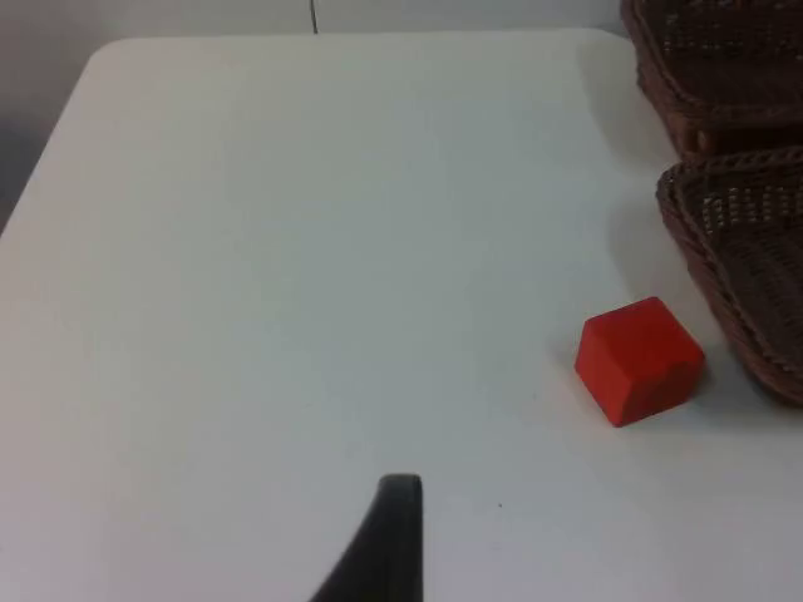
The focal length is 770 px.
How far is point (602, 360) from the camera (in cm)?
44.4
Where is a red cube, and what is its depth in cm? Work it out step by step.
Pixel: (640, 360)
Edges: (582, 381), (693, 339)
Size in pixels = sqrt((693 - 582)^2 + (381 - 339)^2) = 119 px
Actual size: about 7.0 cm
Depth = focal length * actual size / size in pixels = 770 * 7.0 / 119 = 45.3 cm
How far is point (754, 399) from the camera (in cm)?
46.8
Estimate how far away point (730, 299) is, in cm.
43.8
